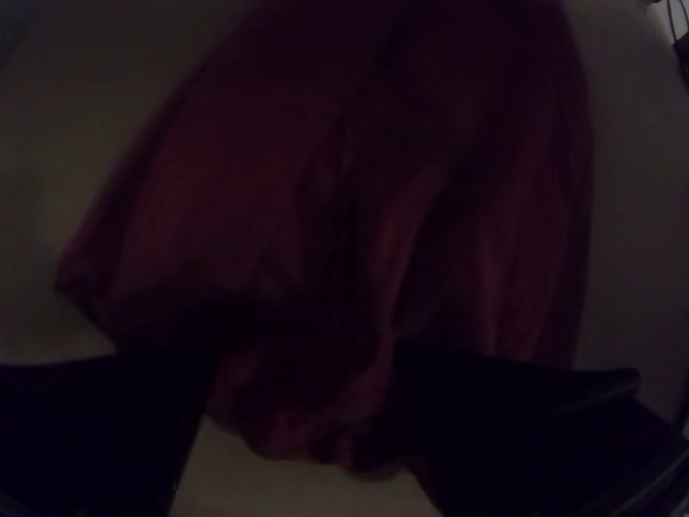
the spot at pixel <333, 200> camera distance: 6.0 inches
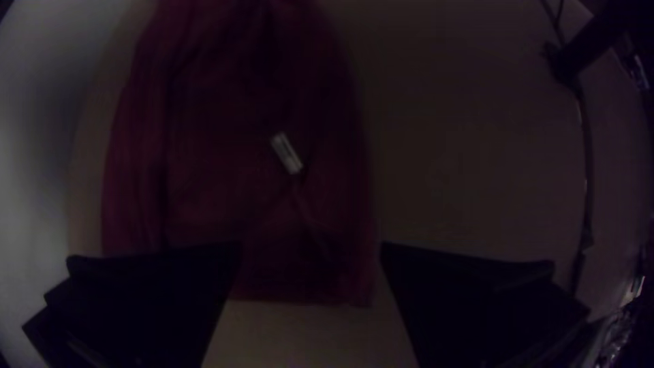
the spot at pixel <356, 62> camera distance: 5.9 inches
